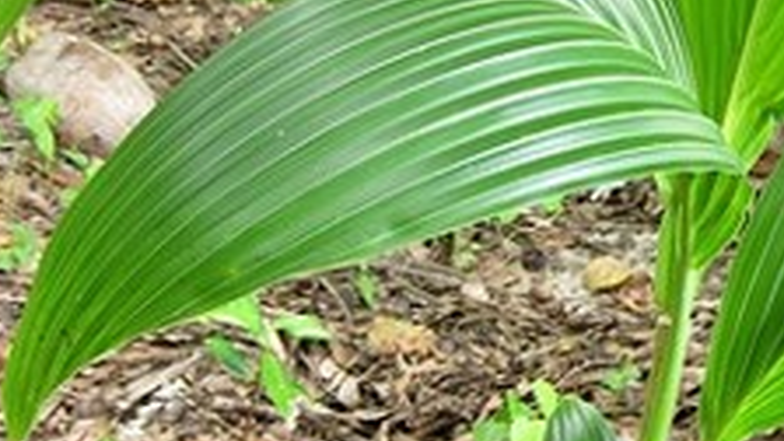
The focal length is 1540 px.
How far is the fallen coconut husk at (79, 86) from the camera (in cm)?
163.1
